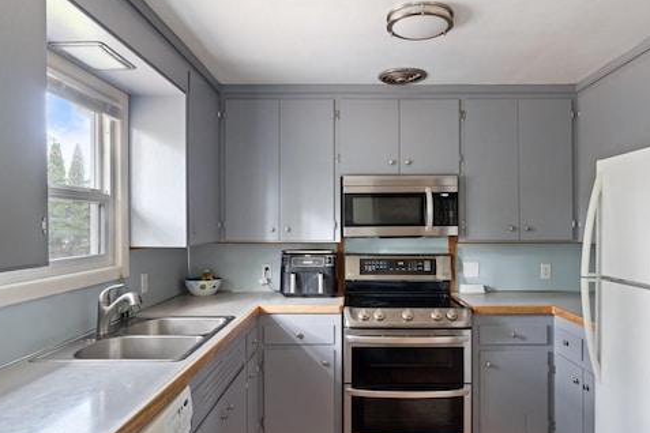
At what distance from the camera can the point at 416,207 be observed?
2.79 m

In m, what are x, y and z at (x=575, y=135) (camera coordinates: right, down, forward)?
(1.69, -0.54, 2.77)

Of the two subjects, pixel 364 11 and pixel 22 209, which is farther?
pixel 364 11

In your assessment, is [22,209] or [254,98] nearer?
[22,209]

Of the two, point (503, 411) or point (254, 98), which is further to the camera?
point (254, 98)

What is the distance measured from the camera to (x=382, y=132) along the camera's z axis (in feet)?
9.37

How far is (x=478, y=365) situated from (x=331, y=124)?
179cm

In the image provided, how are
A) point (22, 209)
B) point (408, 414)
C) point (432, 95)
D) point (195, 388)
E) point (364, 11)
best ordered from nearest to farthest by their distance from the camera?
1. point (22, 209)
2. point (195, 388)
3. point (364, 11)
4. point (408, 414)
5. point (432, 95)

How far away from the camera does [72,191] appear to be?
2.01 meters

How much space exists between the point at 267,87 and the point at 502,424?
2.60m

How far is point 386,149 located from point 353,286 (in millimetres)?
988

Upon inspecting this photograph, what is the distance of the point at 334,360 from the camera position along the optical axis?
2.48m

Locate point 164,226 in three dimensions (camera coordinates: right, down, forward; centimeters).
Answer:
(-87, 6, 235)

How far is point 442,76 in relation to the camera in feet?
8.75

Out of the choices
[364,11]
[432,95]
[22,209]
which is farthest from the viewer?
[432,95]

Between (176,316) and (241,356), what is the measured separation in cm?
40

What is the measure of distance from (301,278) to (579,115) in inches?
84.7

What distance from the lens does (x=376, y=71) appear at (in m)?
2.58

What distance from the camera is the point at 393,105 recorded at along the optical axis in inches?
112

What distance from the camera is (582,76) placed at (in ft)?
8.68

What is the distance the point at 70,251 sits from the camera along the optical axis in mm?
1987

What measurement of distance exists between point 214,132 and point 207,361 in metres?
1.66

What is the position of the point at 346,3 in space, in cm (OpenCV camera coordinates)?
(10, -88, 179)
